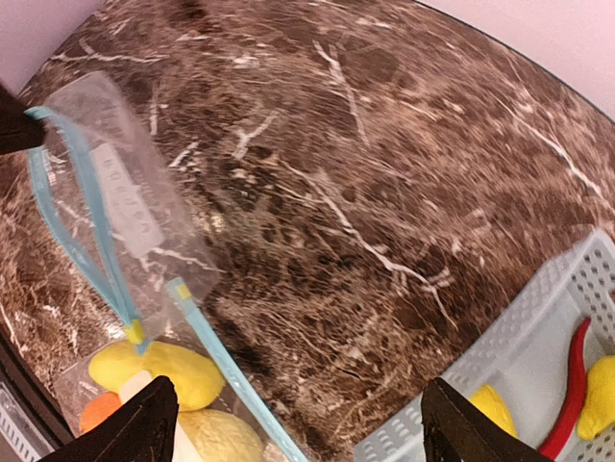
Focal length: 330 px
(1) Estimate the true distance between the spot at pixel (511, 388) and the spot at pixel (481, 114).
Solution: 298 millimeters.
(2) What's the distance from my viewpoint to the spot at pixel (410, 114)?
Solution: 332 millimeters.
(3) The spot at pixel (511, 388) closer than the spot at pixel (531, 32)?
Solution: Yes.
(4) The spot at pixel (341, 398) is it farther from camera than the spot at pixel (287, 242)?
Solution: No.
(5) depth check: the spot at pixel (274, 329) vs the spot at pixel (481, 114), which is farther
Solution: The spot at pixel (481, 114).
